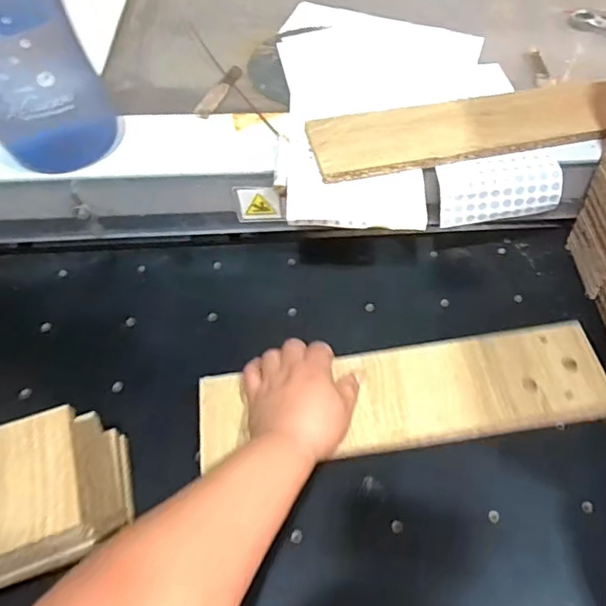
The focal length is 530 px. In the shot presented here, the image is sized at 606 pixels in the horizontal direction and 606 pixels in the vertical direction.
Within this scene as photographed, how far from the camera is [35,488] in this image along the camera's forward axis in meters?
0.386

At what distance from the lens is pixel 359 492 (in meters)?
0.457

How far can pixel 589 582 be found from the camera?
0.393 meters

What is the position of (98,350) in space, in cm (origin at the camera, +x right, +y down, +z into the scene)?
(-20.0, 4.9, 57.8)

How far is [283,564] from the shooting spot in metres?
0.428

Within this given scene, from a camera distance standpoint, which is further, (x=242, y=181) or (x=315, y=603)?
(x=242, y=181)

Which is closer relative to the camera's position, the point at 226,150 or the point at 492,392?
the point at 492,392

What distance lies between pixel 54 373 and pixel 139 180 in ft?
0.689

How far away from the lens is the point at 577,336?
49.7 centimetres

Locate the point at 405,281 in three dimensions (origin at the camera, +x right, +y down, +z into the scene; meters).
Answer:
(0.118, -0.023, 0.589)

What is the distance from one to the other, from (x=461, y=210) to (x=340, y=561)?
358 mm

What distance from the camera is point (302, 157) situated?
1.819ft

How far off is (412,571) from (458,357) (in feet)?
0.629

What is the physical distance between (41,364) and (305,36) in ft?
1.658

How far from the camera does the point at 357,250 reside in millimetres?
621

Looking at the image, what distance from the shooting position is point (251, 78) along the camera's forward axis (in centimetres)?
65.9

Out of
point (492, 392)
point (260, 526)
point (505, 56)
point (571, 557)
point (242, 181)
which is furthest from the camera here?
point (505, 56)

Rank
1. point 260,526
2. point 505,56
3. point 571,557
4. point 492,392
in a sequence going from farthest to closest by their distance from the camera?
point 505,56, point 492,392, point 571,557, point 260,526

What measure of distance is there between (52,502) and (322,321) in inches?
11.27

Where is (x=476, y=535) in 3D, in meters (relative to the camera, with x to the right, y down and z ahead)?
(0.146, 0.194, 0.425)

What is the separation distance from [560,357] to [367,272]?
0.227 metres

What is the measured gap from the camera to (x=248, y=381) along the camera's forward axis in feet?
1.579

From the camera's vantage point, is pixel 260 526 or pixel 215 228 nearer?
pixel 260 526
